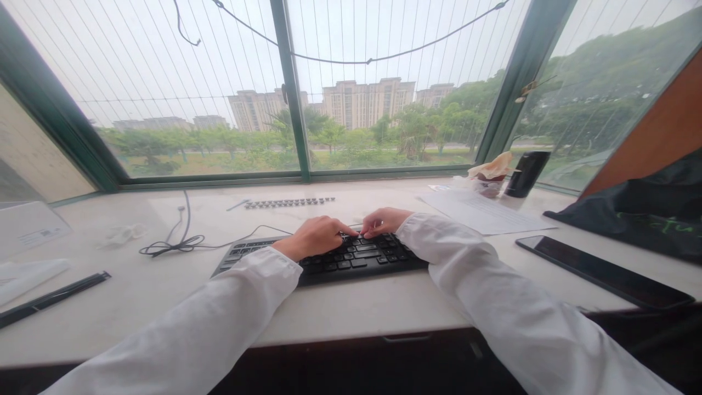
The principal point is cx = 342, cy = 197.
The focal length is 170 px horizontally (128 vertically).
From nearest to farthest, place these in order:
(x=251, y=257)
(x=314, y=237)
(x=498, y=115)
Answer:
1. (x=251, y=257)
2. (x=314, y=237)
3. (x=498, y=115)

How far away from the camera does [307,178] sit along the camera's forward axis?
85.4 cm

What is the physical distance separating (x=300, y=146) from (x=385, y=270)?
0.699 meters

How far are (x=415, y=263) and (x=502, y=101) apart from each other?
1.008 m

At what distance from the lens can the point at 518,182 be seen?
59.8cm

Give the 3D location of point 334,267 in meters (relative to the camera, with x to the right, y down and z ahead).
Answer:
(-0.013, 0.159, 0.291)

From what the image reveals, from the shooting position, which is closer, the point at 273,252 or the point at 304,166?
the point at 273,252

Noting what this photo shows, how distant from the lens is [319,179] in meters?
0.881

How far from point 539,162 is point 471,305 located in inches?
26.36

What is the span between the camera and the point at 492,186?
1.965 feet

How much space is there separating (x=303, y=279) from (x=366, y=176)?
0.734 m

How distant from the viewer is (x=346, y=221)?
0.483 metres

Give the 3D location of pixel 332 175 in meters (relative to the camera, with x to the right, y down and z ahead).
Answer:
(-0.049, -0.146, 0.883)

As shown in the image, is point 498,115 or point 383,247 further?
point 498,115

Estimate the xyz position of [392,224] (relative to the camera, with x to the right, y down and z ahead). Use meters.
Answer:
(0.097, 0.071, 0.325)

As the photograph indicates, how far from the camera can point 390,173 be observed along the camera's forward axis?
3.021ft

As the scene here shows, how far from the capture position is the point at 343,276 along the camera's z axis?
27.8 centimetres

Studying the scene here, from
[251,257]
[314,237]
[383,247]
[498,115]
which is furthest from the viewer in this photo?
[498,115]

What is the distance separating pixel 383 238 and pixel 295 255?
0.188 metres

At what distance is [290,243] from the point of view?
0.876 ft

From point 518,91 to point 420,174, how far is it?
1.851 feet

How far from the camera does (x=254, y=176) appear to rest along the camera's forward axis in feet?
5.558
